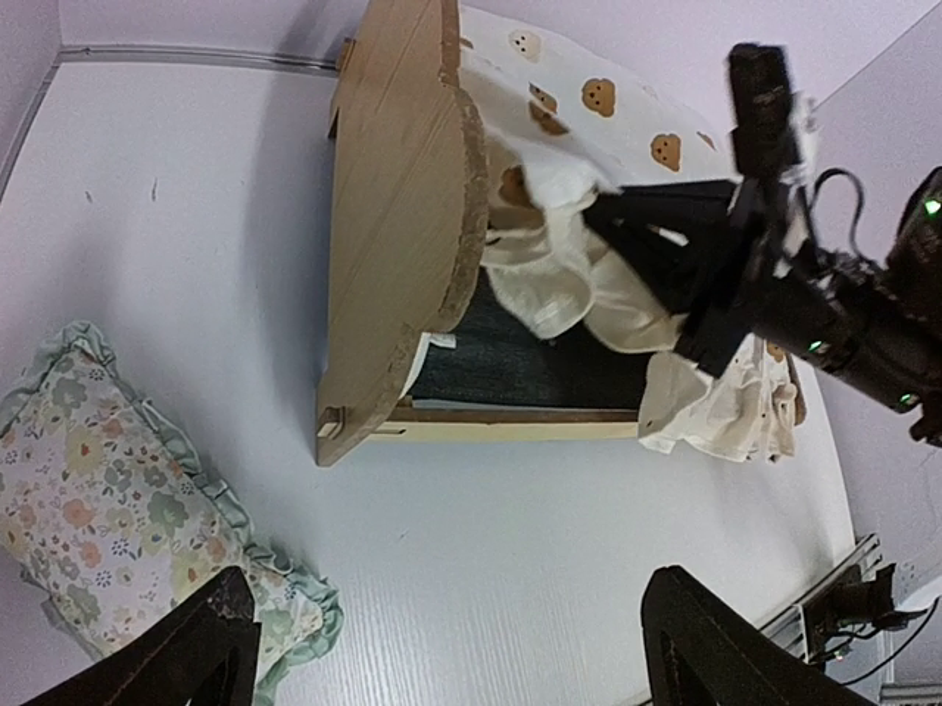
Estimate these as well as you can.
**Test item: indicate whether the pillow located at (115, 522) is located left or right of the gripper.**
From the hand's current position, the pillow located at (115, 522) is to the left.

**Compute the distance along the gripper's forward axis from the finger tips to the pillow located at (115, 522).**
The approach-axis offset between the TCP and the pillow located at (115, 522) is 9.6 cm.

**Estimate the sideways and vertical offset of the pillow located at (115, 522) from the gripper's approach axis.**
The in-plane displacement from the gripper axis to the pillow located at (115, 522) amounts to 18.9 cm left and 9.6 cm down.

